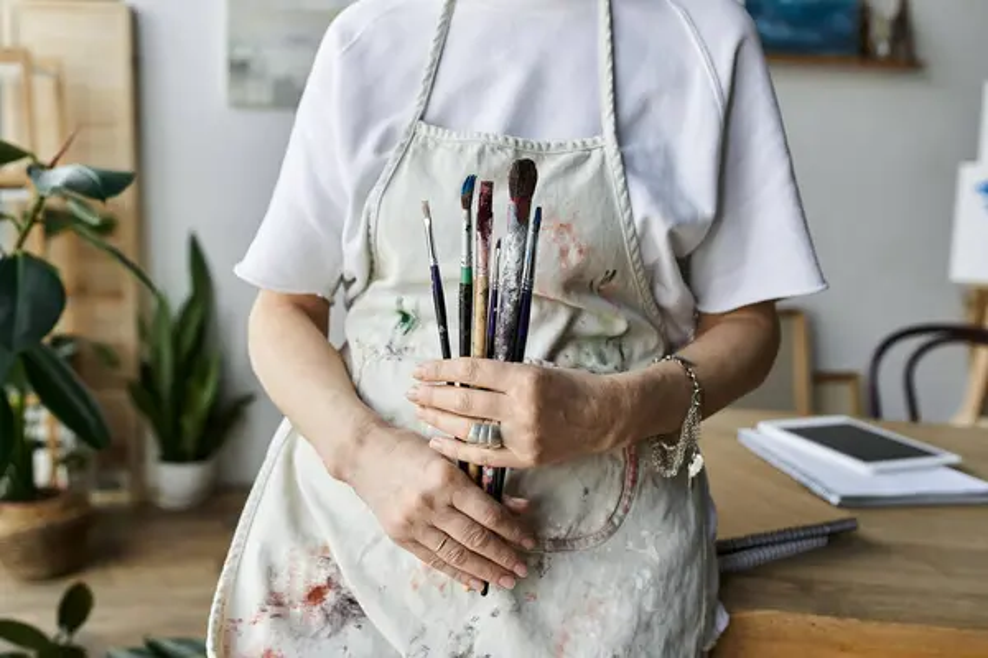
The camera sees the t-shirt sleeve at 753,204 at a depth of 123cm.
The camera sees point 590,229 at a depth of 122cm.
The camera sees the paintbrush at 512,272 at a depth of 110cm.
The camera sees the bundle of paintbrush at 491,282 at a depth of 113cm.
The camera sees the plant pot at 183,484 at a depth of 349cm.
